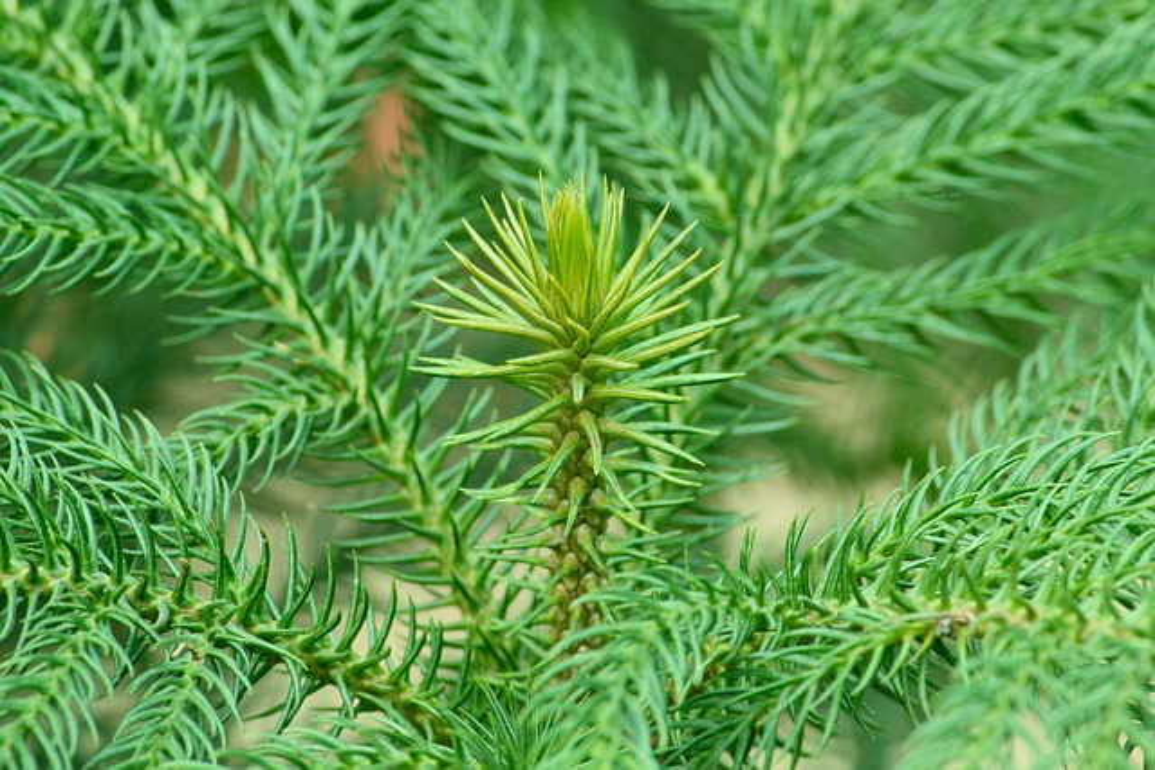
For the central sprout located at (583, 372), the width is 5.0 centimeters.
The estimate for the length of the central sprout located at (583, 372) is 7.0 centimeters.
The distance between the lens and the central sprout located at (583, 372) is 32.5 centimeters.
